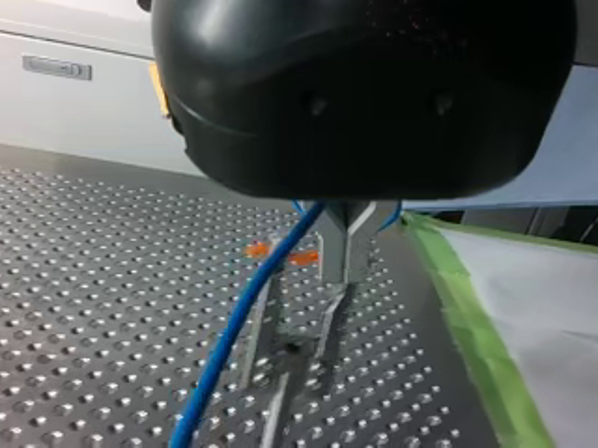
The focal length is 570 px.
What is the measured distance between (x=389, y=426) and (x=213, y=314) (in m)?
0.148

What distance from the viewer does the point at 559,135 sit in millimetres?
853

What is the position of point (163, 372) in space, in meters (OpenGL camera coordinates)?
(-0.084, -0.092, -0.349)

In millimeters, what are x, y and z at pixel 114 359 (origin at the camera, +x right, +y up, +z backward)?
(-115, -84, -353)

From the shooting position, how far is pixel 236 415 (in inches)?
12.93

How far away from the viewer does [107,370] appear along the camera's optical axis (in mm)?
342

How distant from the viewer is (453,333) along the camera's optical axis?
18.04 inches

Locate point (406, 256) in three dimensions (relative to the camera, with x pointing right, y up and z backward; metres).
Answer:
(0.108, -0.033, -0.570)

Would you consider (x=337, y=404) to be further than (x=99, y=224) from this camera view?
No

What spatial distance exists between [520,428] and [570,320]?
20.5 centimetres

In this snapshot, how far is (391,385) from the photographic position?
15.01 inches

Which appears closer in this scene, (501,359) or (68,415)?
(68,415)

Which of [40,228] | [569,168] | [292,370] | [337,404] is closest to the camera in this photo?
[292,370]

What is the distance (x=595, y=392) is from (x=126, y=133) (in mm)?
907

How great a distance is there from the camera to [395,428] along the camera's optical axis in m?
0.346

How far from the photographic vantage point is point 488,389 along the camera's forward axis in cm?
40.0

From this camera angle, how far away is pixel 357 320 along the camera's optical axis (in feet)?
1.467

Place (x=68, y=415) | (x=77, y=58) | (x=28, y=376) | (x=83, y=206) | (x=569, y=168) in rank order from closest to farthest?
(x=68, y=415)
(x=28, y=376)
(x=83, y=206)
(x=569, y=168)
(x=77, y=58)

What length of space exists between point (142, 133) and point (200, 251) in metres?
0.655

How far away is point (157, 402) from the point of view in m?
0.327

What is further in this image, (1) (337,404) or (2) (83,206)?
(2) (83,206)

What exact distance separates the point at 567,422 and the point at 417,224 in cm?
30.0

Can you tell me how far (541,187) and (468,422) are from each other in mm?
449
